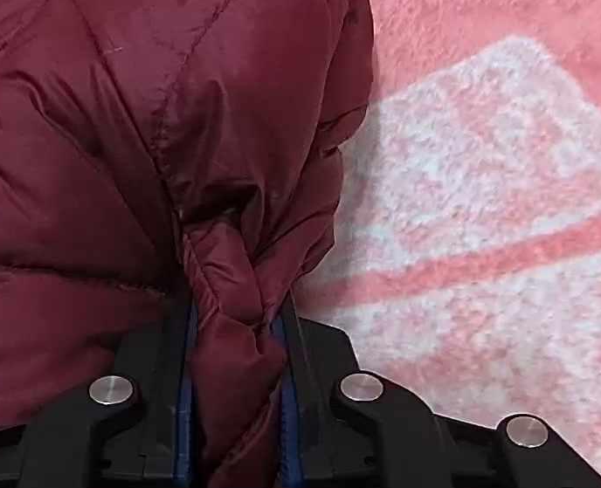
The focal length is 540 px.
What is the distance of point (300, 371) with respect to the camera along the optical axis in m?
0.089

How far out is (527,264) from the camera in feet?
0.533

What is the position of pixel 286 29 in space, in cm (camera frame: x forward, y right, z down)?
(11.4, -0.3, -4.7)

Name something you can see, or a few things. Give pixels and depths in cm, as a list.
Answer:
- jacket (17, 177): 9.5 cm

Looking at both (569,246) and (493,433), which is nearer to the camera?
(493,433)

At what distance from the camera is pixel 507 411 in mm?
141

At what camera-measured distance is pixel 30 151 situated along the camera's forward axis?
0.317ft

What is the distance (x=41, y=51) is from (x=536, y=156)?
0.163 metres

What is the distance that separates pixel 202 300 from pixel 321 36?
68mm

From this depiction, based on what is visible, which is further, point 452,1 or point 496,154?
point 452,1

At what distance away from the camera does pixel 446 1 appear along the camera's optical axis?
0.749ft

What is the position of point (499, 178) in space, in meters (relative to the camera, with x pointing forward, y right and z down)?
(0.181, 0.070, -0.021)

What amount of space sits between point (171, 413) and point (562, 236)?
14.0 cm

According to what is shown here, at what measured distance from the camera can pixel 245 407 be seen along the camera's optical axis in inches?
3.48

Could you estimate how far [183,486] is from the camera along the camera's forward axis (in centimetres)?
6.7

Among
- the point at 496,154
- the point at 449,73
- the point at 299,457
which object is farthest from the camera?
the point at 449,73

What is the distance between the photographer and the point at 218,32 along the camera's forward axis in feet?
0.353

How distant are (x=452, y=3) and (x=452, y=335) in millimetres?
156
